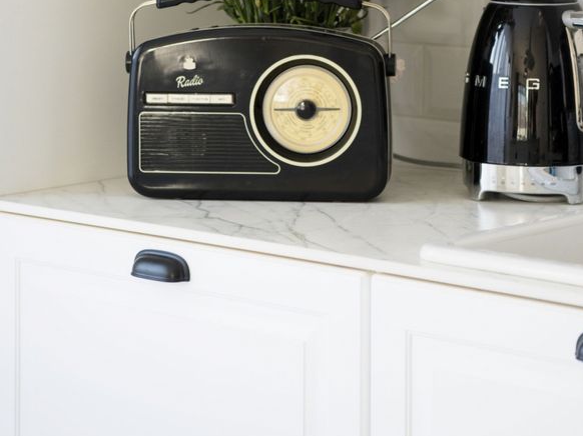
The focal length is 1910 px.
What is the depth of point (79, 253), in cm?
207.7
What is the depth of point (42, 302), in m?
2.112
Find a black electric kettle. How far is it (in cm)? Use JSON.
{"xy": [540, 93], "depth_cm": 211.1}
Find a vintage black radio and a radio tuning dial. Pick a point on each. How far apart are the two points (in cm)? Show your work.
Vintage black radio: at (259, 106), depth ≈ 212.5 cm
Radio tuning dial: at (307, 108), depth ≈ 211.4 cm
Offset across the image ≈ 5.3 cm
Depth offset = 212.5 − 211.4 = 1.1 cm
Total distance = √(offset across the image² + depth offset²) = √(5.3² + 1.1²) = 5.4 cm
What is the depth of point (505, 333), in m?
1.832
